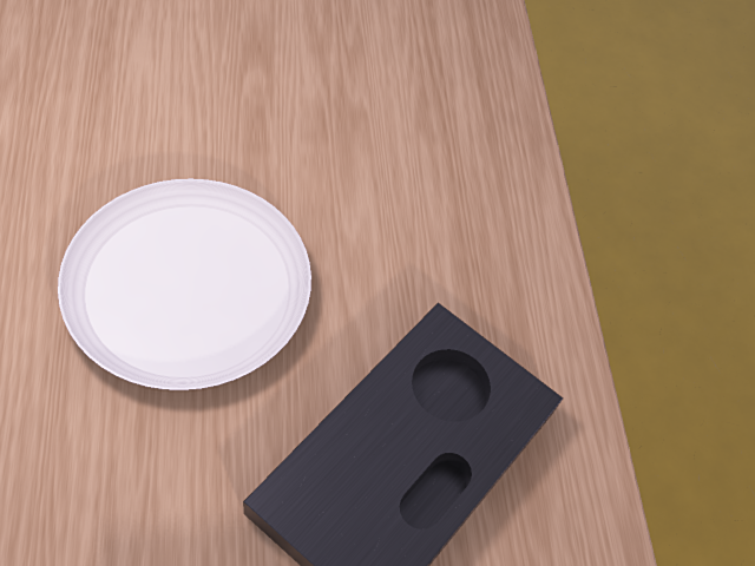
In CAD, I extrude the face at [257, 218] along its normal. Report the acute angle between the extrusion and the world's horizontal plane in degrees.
53
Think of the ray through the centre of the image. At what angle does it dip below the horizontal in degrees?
58
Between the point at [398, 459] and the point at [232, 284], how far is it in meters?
0.179
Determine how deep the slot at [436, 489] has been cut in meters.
0.019
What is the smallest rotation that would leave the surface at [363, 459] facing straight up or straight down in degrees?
0
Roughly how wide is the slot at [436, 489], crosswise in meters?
0.026
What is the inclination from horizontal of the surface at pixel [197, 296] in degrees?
0
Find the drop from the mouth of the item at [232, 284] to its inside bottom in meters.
0.014
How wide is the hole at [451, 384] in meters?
0.054
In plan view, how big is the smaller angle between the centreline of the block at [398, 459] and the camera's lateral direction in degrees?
50
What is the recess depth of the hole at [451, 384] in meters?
0.016
